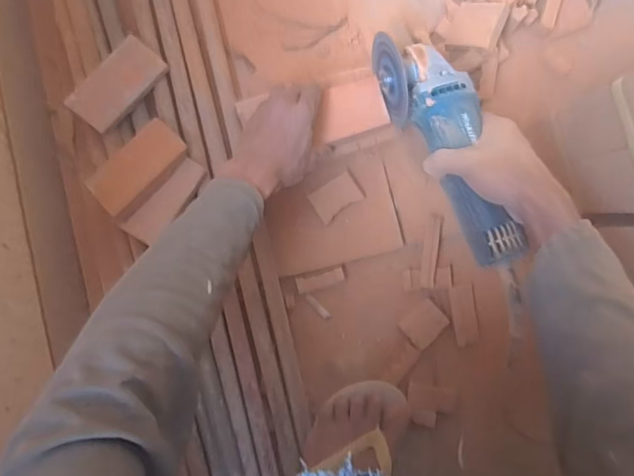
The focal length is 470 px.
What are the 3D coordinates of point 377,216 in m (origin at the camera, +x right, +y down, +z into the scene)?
(0.080, -0.030, 0.612)

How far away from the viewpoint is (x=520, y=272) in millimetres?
458

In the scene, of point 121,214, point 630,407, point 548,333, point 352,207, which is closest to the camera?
point 630,407

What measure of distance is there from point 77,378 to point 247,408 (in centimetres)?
33.3

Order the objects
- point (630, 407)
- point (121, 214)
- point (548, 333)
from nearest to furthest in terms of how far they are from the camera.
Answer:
point (630, 407), point (548, 333), point (121, 214)

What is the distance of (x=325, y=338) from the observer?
2.067 feet

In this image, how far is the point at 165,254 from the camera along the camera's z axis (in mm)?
363

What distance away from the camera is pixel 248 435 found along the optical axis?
599 mm

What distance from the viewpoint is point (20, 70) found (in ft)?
1.89

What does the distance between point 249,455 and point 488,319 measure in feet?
1.13

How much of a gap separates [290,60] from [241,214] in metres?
0.30

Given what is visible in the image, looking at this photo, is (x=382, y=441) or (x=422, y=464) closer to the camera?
(x=382, y=441)

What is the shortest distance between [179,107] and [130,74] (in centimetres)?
6.7

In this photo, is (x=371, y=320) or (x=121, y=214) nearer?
(x=121, y=214)

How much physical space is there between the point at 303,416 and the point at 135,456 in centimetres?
33.0

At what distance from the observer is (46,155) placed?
1.961ft

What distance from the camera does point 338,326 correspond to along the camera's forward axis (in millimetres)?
630

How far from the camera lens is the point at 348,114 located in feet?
1.73

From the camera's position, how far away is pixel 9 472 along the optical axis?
260 mm

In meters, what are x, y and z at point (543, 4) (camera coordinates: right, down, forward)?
(0.297, -0.305, 0.573)

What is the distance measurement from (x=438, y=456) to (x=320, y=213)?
35.4 centimetres

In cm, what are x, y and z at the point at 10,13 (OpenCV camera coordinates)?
(-38.3, -28.2, 57.7)

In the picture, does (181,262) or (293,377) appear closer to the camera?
(181,262)
